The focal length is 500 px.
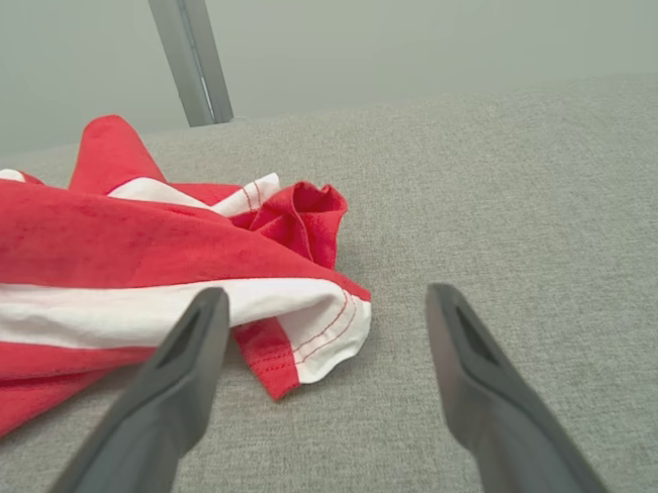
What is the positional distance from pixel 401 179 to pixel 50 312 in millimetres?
207

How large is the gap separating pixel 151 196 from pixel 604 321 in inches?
7.84

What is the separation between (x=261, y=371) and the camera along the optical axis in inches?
7.66

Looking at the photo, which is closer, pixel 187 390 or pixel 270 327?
pixel 187 390

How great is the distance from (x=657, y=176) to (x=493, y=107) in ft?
0.451

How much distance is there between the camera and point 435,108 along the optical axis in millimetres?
403

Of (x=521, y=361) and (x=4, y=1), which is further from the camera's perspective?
(x=4, y=1)

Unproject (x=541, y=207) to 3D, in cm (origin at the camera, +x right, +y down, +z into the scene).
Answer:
(11.3, -2.1, 27.1)

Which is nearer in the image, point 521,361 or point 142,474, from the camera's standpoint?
point 142,474

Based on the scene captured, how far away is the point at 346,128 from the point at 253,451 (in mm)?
268

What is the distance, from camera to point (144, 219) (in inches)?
7.71

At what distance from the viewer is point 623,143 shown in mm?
321

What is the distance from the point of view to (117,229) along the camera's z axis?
0.194 metres

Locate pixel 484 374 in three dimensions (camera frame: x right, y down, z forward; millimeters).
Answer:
(26, 21, 82)

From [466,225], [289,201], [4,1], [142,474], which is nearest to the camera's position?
[142,474]

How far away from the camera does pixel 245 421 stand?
186 mm

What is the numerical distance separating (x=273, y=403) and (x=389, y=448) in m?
0.047

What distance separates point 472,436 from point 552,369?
127mm

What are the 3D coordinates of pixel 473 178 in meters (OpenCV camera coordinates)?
(0.086, -0.040, 0.302)

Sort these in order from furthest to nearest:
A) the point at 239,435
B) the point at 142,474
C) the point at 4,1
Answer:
the point at 4,1 > the point at 239,435 > the point at 142,474

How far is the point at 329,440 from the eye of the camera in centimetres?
17.8

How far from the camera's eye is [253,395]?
0.639ft

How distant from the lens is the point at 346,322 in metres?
0.190
